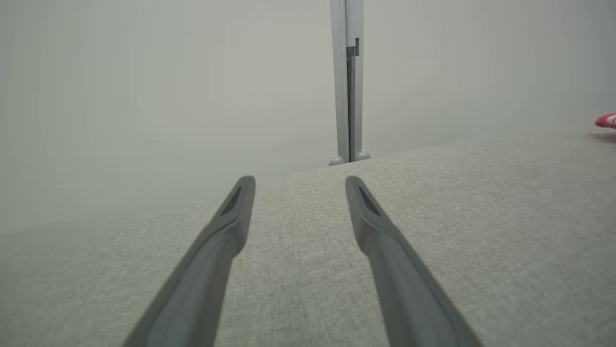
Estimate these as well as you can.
> I want to know how far the surface at x=100, y=128 is from the camera. (in inches) Format: JSON
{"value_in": 18.0}
> Estimate the camera's range to the surface at x=217, y=103. (in inches) Format: JSON
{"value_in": 19.0}
> Find the distance between the surface at x=293, y=148 and the camera. (in inches) Format: JSON
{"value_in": 22.0}
> Where along the depth axis is the surface at x=138, y=283, counting from the camera? (in inches) Format: JSON
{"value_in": 5.8}
> Report the depth value at the surface at x=502, y=227. (in inches) Format: JSON
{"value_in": 6.0}
